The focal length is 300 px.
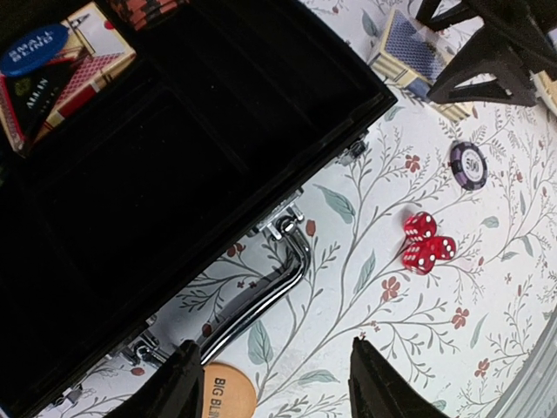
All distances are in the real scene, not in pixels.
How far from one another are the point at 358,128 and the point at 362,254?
76 millimetres

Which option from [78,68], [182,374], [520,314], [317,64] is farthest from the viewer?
[520,314]

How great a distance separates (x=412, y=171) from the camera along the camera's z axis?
0.19m

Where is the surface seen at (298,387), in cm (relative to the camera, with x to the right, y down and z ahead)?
(1.4, 11.0, 15.5)

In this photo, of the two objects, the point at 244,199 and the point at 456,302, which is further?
the point at 456,302

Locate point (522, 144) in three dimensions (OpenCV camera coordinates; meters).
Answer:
(0.257, -0.062, 0.231)

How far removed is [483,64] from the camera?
12.5 centimetres

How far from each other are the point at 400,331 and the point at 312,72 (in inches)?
7.05

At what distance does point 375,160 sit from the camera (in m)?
0.19

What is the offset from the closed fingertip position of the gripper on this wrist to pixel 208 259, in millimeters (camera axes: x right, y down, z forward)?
(-29, -28, 30)

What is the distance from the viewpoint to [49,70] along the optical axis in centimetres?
12.3

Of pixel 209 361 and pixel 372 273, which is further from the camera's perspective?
pixel 372 273

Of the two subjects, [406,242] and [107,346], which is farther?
[406,242]

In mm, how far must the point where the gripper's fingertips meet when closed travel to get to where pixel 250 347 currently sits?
68

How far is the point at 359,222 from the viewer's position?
178mm

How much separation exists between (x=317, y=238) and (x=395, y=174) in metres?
0.07

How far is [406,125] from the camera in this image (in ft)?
0.65

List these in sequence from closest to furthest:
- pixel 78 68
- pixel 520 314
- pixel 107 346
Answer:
1. pixel 107 346
2. pixel 78 68
3. pixel 520 314

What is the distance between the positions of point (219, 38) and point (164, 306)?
6.18 inches

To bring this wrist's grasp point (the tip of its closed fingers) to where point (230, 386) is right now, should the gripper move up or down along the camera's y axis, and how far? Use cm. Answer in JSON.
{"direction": "down", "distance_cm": 5.0}

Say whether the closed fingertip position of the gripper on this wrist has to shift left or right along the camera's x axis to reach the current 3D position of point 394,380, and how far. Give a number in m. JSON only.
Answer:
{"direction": "right", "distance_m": 0.031}

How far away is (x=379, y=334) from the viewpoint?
0.17 metres

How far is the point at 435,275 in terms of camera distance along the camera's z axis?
0.604 ft

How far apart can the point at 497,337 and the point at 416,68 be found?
0.23m

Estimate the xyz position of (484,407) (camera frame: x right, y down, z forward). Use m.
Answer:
(0.188, 0.182, 0.178)

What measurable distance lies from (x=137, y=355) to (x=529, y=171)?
362mm

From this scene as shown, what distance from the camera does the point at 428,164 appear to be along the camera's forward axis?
0.20 metres
